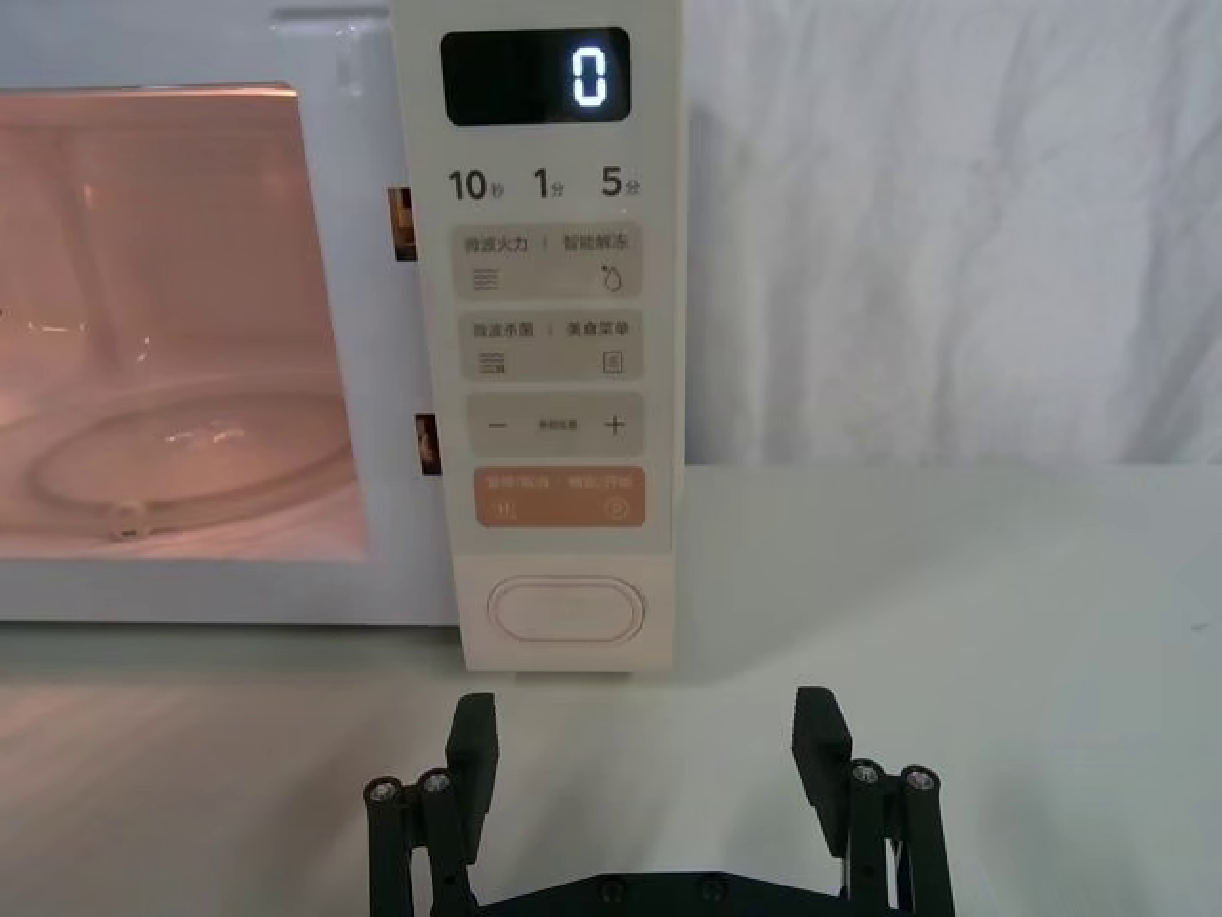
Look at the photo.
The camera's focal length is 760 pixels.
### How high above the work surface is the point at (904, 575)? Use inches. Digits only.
0.0

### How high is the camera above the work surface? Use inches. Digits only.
8.0

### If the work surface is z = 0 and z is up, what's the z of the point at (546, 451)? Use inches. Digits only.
4.1

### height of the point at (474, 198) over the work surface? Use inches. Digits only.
7.3

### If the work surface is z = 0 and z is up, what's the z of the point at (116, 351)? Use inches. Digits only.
2.5

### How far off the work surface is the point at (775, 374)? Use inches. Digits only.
1.3

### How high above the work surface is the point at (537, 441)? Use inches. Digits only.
4.3

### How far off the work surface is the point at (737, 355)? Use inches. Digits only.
1.9

